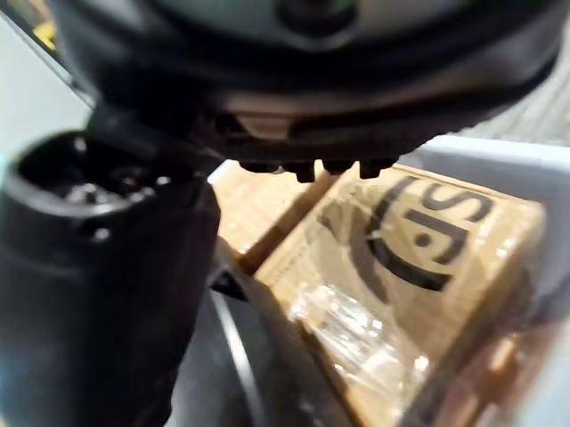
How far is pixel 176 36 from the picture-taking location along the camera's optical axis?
0.135 ft

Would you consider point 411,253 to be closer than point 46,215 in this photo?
No

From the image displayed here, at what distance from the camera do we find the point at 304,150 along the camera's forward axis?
67 millimetres

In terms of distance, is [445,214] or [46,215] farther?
[445,214]

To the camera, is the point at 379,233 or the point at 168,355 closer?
the point at 168,355

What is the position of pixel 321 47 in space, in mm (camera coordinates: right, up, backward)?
(5, 29, -45)

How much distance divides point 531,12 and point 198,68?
5.7cm

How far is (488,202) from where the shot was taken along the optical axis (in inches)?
6.15

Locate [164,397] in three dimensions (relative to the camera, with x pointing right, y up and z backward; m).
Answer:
(-0.032, -0.045, -0.067)

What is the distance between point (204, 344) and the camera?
0.142 metres

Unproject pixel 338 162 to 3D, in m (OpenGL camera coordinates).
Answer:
(0.016, 0.019, -0.092)

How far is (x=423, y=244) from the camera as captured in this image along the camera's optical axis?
0.160 meters

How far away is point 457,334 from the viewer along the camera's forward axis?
129 mm

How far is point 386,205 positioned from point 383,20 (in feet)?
0.509

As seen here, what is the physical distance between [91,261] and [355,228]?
0.164 m

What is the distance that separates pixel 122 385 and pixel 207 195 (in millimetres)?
43

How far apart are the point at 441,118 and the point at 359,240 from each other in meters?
0.129

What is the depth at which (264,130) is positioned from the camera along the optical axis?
0.058 meters

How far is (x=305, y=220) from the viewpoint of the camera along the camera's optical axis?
21.3cm

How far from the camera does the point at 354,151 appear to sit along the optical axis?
0.070 metres

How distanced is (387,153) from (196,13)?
0.176 feet
